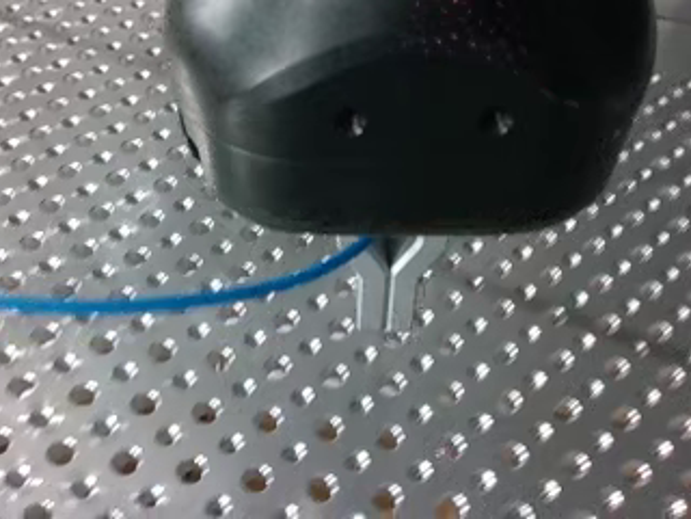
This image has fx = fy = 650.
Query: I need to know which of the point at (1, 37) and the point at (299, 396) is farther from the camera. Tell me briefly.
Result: My answer is the point at (1, 37).
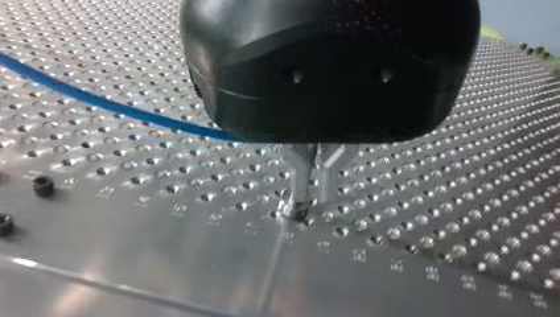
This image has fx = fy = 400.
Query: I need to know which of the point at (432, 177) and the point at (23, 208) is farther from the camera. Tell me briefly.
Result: My answer is the point at (432, 177).
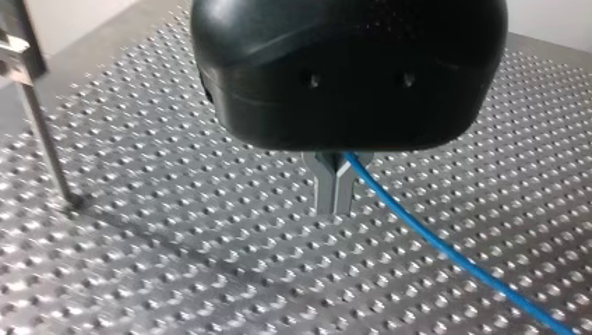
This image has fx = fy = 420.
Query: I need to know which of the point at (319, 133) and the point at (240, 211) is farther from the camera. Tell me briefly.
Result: My answer is the point at (240, 211).
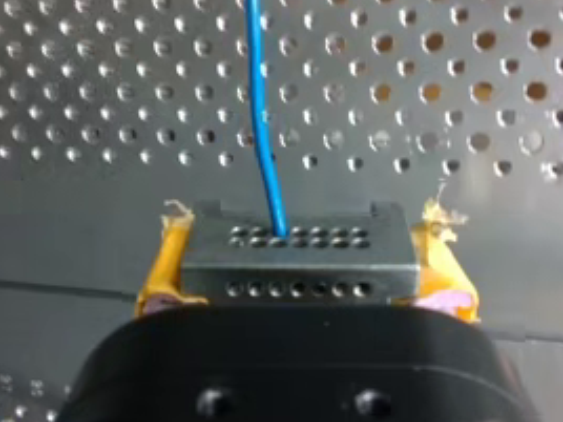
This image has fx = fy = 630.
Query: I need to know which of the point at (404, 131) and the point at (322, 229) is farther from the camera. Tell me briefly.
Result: My answer is the point at (404, 131).
